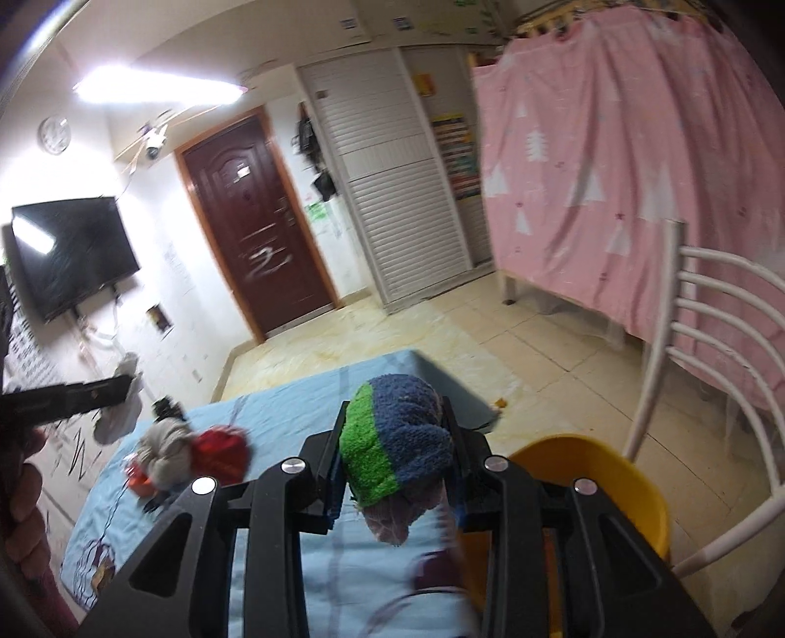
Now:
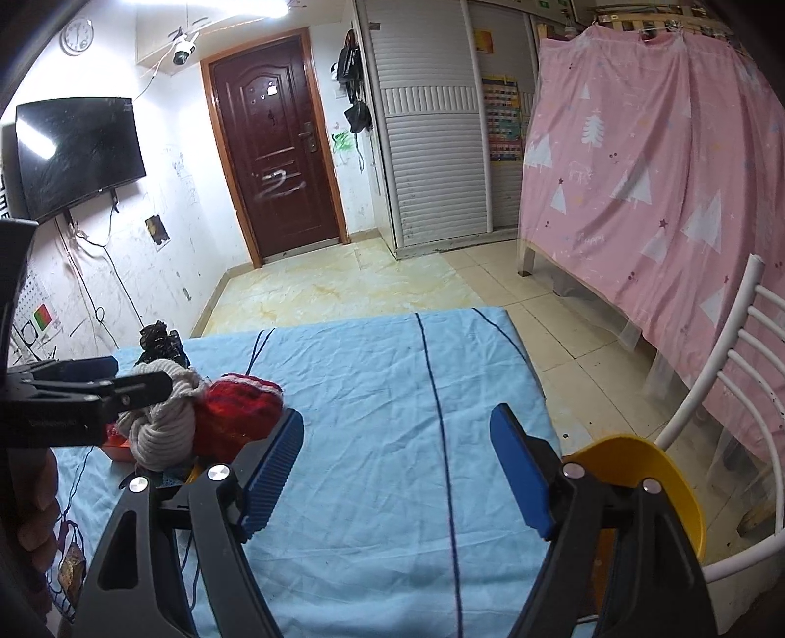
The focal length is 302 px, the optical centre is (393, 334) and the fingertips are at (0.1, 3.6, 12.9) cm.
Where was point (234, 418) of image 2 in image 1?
[215, 452]
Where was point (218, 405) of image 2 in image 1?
[205, 445]
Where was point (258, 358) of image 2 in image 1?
[238, 416]
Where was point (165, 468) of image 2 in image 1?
[172, 487]
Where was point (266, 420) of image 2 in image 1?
[237, 453]
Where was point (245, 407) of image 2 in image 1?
[222, 445]
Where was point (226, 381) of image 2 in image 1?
[210, 430]
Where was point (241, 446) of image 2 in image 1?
[219, 468]
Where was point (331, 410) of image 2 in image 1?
[278, 442]
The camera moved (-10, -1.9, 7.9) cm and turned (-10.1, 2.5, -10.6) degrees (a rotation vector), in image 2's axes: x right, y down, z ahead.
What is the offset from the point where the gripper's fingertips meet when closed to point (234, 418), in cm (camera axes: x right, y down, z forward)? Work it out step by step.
Match in image 1: (215, 452)
Lens distortion: too large to triangulate
Depth ≈ 17.9 cm
Right of the camera ≈ -10.8 cm
Down from the camera ≈ 5.7 cm
From the fingertips = (right, down, depth) - fingertips = (-10.8, 5.7, 17.9) - (0.1, 3.6, 12.9) = (-10.9, 2.1, 5.0) cm
If I closed now, would that point be between the fingertips? no
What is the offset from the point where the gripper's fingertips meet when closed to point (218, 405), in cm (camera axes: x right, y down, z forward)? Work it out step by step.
Match in image 1: (205, 445)
Lens distortion: too large to triangulate
Depth ≈ 18.2 cm
Right of the camera ≈ -12.3 cm
Down from the camera ≈ 4.9 cm
From the fingertips = (right, down, depth) - fingertips = (-12.3, 4.9, 18.2) - (0.1, 3.6, 12.9) = (-12.4, 1.3, 5.3) cm
If I closed now, would that point be between the fingertips? no
